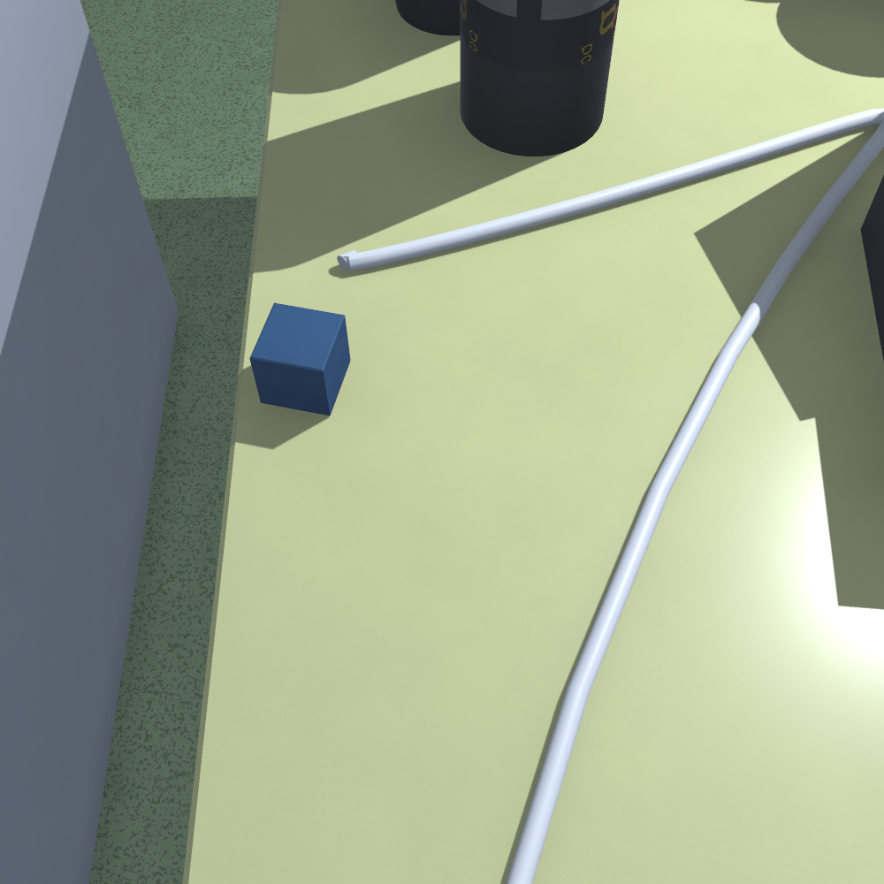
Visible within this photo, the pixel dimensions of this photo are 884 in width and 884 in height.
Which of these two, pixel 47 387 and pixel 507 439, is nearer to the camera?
pixel 507 439

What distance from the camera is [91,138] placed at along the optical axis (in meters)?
1.045

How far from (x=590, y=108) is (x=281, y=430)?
0.183 m

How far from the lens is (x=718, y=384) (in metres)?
0.356

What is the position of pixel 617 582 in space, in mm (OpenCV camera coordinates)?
(51, 41, 314)

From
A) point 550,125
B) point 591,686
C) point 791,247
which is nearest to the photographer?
point 591,686

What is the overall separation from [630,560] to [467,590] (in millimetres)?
49

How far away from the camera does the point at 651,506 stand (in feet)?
1.077

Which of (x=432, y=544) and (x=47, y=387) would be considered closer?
(x=432, y=544)

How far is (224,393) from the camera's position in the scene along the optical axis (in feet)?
4.285

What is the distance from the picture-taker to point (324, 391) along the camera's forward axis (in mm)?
346

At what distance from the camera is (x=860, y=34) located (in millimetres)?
475

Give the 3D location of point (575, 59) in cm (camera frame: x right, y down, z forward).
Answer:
(5.0, -14.2, 39.7)

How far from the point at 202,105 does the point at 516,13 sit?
135.1cm

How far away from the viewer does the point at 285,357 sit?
34.0cm

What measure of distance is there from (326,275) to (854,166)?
209 mm

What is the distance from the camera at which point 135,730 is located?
1.065 m
